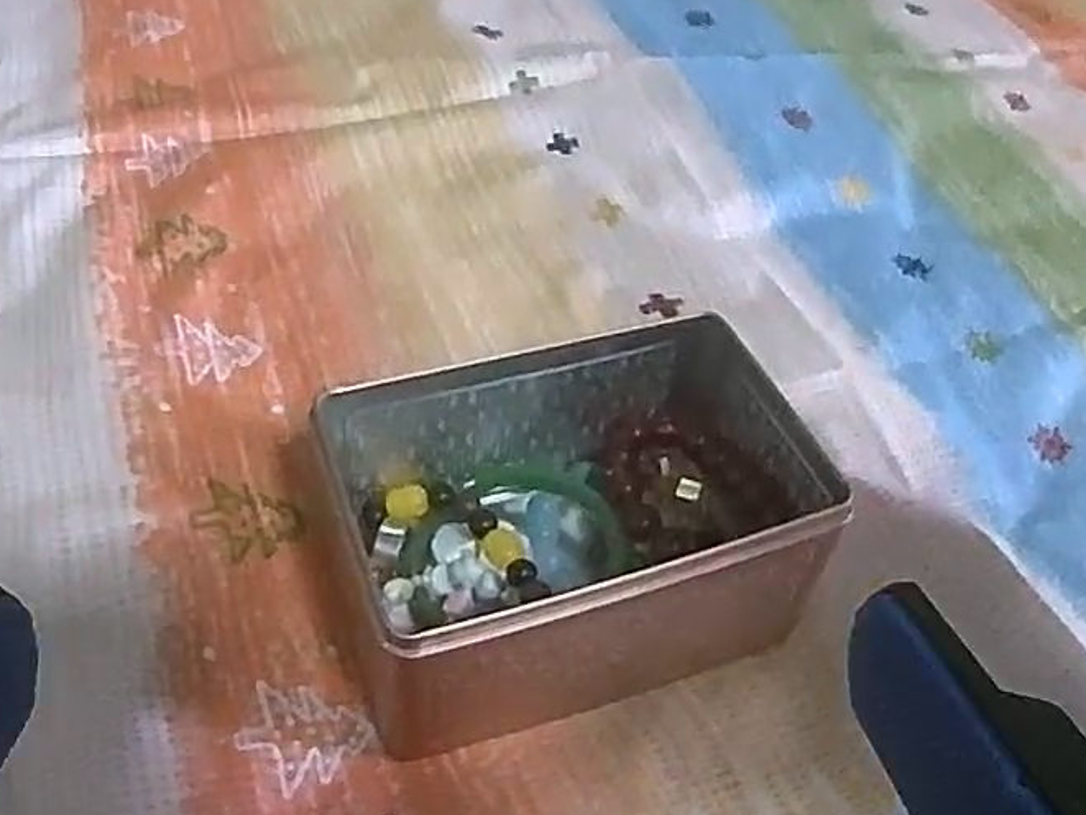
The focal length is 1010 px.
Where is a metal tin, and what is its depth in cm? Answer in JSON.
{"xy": [490, 674], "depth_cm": 25.3}
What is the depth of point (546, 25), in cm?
57.6
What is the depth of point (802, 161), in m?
0.498
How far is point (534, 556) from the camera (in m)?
0.319
